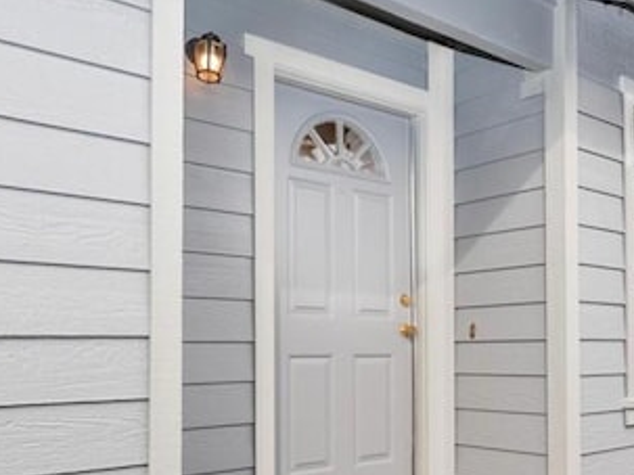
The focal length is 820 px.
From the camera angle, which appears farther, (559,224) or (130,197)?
(559,224)

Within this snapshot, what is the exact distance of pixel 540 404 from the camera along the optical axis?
11.5 feet

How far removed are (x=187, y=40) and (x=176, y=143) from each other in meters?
1.15

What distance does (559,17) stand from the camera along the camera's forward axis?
3.52 m

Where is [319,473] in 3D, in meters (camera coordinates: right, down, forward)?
(0.02, 0.98, 3.50)

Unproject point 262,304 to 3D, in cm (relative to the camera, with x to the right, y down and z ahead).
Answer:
(-21, 25, 320)

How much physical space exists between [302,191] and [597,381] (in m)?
1.53

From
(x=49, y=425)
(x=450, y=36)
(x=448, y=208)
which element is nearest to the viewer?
(x=49, y=425)

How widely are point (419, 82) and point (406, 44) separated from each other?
192 millimetres

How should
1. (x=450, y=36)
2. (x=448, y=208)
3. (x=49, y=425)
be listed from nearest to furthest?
(x=49, y=425) < (x=450, y=36) < (x=448, y=208)

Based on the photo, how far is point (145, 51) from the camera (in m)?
1.97

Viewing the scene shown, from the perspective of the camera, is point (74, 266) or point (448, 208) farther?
point (448, 208)

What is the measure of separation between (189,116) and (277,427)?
129 centimetres

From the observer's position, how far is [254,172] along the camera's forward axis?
3.22m

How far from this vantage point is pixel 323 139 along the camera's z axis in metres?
3.60

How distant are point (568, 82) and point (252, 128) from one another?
4.60 ft

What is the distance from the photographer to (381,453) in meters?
3.71

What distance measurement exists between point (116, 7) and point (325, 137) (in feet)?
5.77

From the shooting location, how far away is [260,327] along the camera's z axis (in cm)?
319

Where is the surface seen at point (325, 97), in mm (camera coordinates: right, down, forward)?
(39, -622, 3576)

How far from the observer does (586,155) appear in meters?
3.56

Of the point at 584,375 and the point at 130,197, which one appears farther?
the point at 584,375

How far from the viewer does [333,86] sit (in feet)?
11.6
